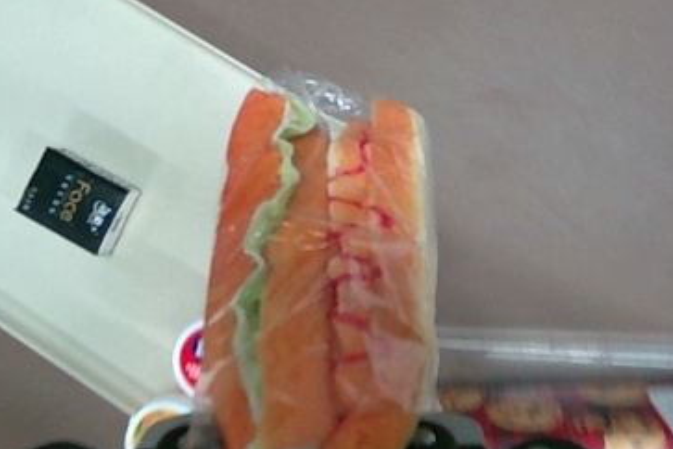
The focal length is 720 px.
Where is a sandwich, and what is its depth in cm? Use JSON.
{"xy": [317, 379], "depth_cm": 11.1}
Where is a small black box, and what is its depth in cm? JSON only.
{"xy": [75, 199], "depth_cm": 51.5}
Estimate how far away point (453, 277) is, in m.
0.519
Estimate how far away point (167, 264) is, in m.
0.537
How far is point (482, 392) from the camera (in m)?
0.489
